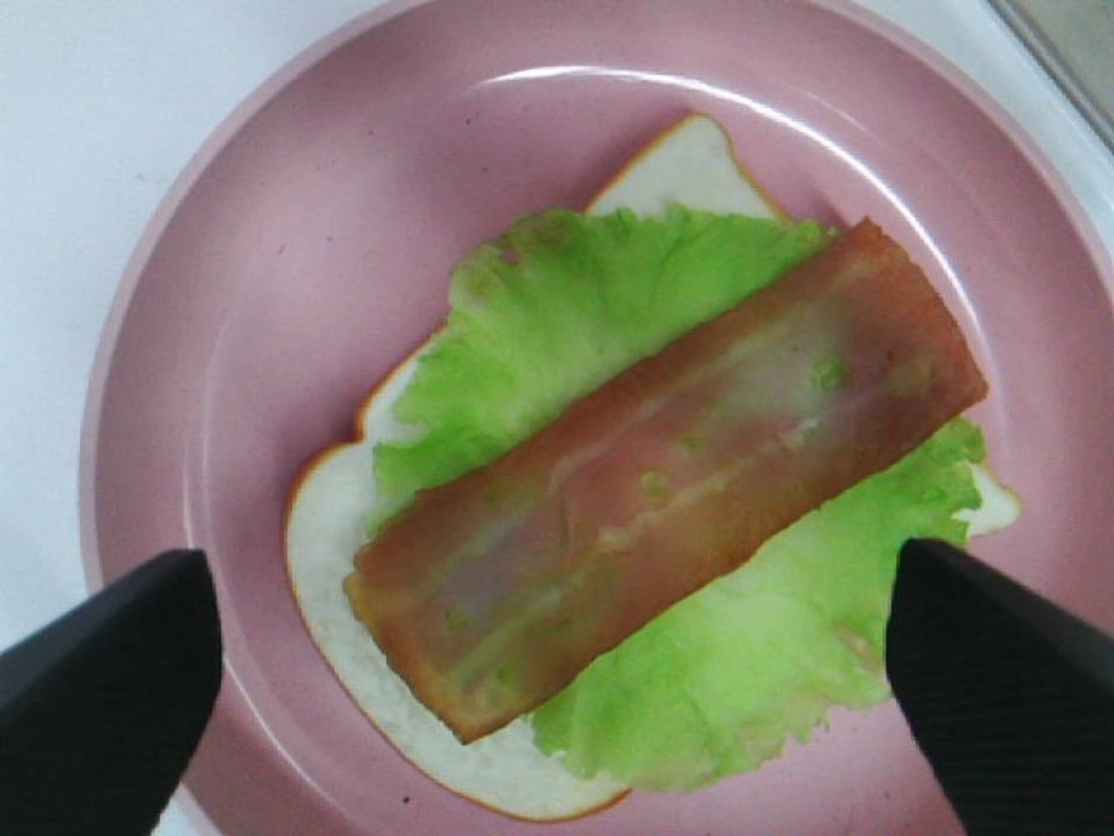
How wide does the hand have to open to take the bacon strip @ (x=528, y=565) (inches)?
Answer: 1.6 in
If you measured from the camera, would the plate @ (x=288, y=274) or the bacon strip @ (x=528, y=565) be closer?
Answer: The bacon strip
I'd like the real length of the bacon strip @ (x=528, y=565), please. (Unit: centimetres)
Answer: 12.2 cm
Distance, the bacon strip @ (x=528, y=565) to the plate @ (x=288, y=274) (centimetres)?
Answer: 8.6 cm
